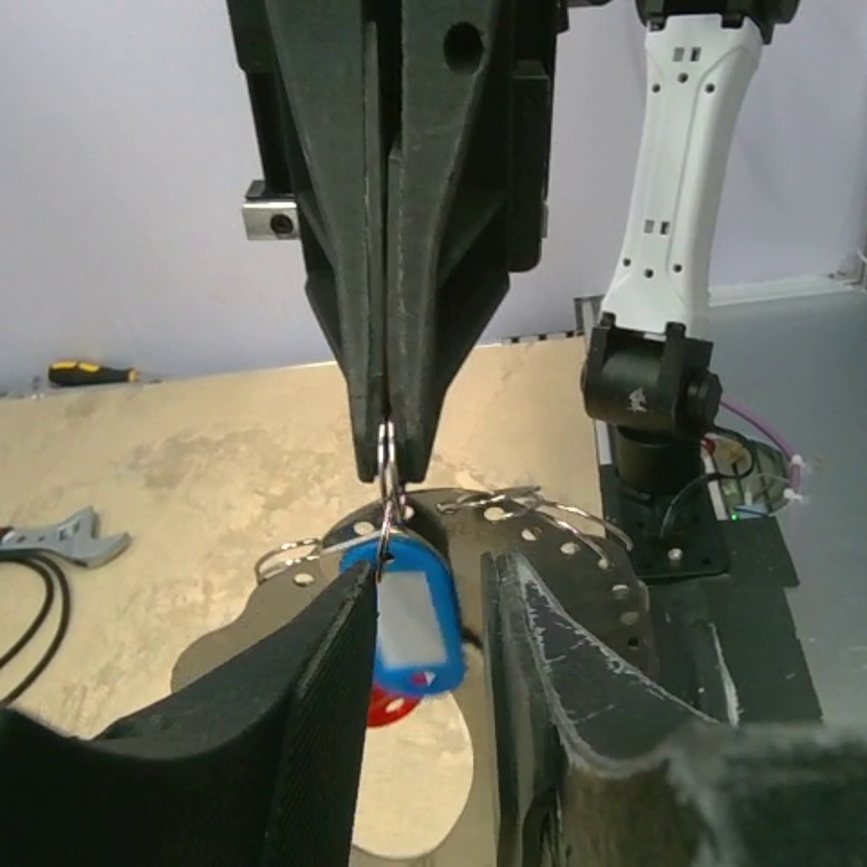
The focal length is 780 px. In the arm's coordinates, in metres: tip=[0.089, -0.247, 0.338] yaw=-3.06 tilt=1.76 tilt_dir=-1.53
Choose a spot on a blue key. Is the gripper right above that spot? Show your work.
Blue key: at (419, 654)
Where the gripper would land: (440, 567)
Offset right in the image: about -0.005 m
Offset up in the image: about -0.013 m
Image right, in the arm's axes = (cos(yaw), sin(yaw)) = (cos(-3.06), sin(-3.06)) = (-0.997, -0.082)
Image up, in the arm's axes = (-sin(yaw), cos(yaw)) = (0.082, -0.997)
Move = offset right * image right + offset up * image up = -0.005 * (-0.997, -0.082) + (-0.013) * (0.082, -0.997) = (0.004, 0.013) m
Goal = tip + move = (0.089, -0.247) + (0.004, 0.013) = (0.093, -0.234) m
Distance to move = sqrt(0.004^2 + 0.013^2) = 0.014 m
Lined up (within 0.02 m)? 0.014 < 0.02, so yes
